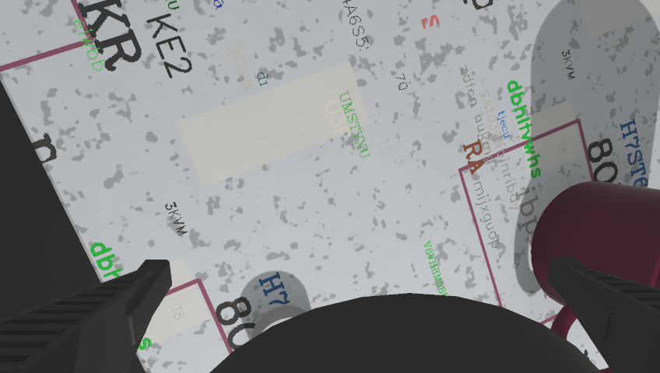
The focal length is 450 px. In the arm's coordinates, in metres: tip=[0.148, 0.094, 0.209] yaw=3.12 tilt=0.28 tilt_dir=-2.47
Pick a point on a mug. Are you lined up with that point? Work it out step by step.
Mug: pixel (599, 237)
Spot straight below the gripper: (292, 200)
Error right in the picture: about 0.161 m
Error up in the picture: about -0.020 m
Picture right, in the arm's axes = (cos(yaw), sin(yaw)) = (cos(3.12), sin(3.12)) = (-1.000, 0.022)
Picture up, in the arm's axes = (-sin(yaw), cos(yaw)) = (-0.022, -1.000)
Move = error right * picture right + error up * picture up = 0.161 * (-1.000, 0.022) + (-0.020) * (-0.022, -1.000) = (-0.161, 0.024) m
Goal = tip + move = (0.148, 0.094) + (-0.161, 0.024) = (-0.013, 0.118) m
Distance to move = sqrt((-0.161)^2 + 0.024^2) = 0.163 m
Lined up (within 0.02 m)? 0.163 >= 0.02, so no
